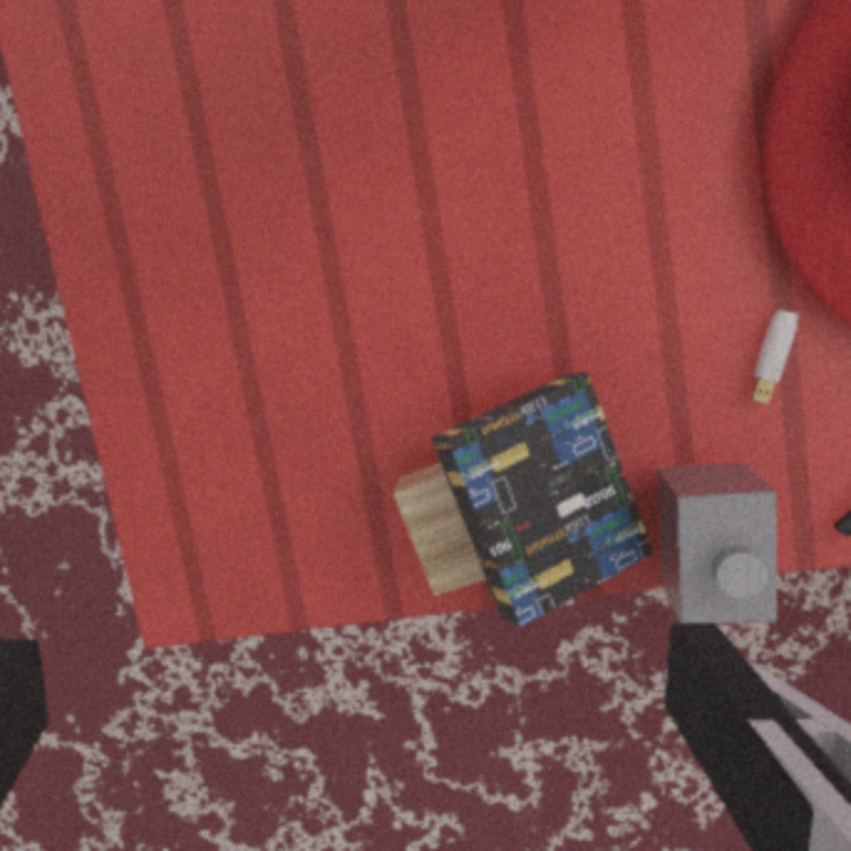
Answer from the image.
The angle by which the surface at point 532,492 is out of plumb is 61 deg.
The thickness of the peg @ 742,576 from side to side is 2 centimetres.
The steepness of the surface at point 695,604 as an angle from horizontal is 1 deg.
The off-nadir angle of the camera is 12 deg.
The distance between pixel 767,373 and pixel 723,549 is 10 centimetres.
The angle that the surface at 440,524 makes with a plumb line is 90 deg.
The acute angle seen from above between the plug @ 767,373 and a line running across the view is 77 deg.
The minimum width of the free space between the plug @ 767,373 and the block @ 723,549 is 3 centimetres.
